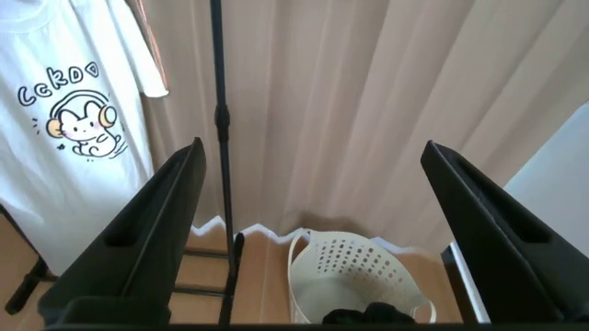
Prompt: Depth estimate for pixel (228, 184), please. A rough figure will do.
Response: 850 mm.

Prompt: Depth estimate for pixel (17, 20), please. A rough figure will do.
Response: 556 mm.

Prompt: Depth estimate for pixel (364, 258), please. A rough figure will do.
Response: 1158 mm.

Prompt: Depth estimate for pixel (122, 32), please. A rough figure will do.
Response: 715 mm.

Prompt: Depth estimate for pixel (68, 153), please. A rough figure will do.
Response: 771 mm.

Prompt: Depth estimate for pixel (273, 74), please. A rough figure will do.
Response: 861 mm.

Prompt: What's the z-distance of pixel (266, 283) from the camera? A rough figure will do.
Response: 1275 mm.

